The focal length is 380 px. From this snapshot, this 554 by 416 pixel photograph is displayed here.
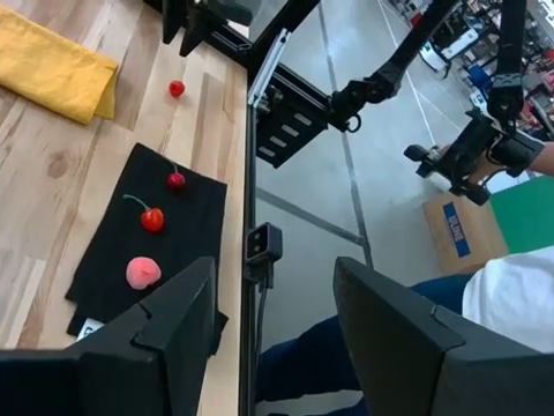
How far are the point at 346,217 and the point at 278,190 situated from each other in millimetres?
594

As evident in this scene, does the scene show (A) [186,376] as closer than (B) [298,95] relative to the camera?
Yes

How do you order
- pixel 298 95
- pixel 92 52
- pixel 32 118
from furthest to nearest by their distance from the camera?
1. pixel 298 95
2. pixel 92 52
3. pixel 32 118

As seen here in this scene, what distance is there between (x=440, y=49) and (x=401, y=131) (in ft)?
9.89

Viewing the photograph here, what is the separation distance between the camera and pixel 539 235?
2865 millimetres

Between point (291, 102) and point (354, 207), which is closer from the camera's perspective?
point (291, 102)

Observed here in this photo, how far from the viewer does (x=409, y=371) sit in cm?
7.0

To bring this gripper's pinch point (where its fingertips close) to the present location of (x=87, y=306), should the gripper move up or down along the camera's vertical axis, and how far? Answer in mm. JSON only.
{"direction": "down", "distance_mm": 74}

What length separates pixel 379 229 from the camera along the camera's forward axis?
2722 mm

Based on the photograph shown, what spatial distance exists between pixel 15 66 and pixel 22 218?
0.624ft

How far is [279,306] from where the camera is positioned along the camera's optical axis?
68.19 inches

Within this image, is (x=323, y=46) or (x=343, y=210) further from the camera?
(x=323, y=46)

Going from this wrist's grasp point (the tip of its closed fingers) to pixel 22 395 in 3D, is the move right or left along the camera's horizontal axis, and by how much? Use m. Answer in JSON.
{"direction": "left", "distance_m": 0.025}

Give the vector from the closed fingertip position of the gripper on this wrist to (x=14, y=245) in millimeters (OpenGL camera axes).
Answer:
(-247, -15, -219)

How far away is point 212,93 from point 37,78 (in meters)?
0.30

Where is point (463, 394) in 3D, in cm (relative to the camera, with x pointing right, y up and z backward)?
(2.7, -2.7, -5.6)

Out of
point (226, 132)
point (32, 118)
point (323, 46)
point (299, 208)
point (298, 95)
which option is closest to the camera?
point (32, 118)

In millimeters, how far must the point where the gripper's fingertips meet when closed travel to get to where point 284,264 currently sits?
1797

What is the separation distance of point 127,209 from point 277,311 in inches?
54.24

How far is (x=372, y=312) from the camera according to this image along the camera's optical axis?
8.3 centimetres

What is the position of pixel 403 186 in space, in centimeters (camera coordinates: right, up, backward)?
(109.8, 18.7, -337.8)

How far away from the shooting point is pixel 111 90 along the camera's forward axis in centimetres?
48.3

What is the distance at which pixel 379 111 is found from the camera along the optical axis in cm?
392.2

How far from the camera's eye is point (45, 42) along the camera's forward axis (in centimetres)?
45.1

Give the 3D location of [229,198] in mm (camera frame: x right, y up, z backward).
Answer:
(-72, 15, -551)

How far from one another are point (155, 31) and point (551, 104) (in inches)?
179.79

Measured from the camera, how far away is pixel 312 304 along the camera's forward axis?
74.05 inches
